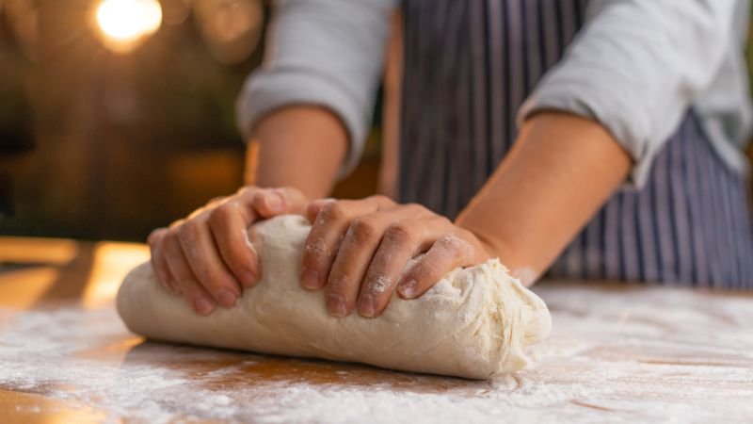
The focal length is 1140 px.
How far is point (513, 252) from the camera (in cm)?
83.0
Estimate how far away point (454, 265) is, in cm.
74.2
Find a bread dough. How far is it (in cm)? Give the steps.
Position in the image: (392, 339)
Edge pixels: (120, 301), (550, 328)
Apparent size = √((550 - 120)² + (328 - 301)²) = 431 px
Real size ≈ 28.0 cm
Depth = focal length · real size / apparent size = 1140 · 28.0 / 431 = 74.1 cm
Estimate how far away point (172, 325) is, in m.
0.812
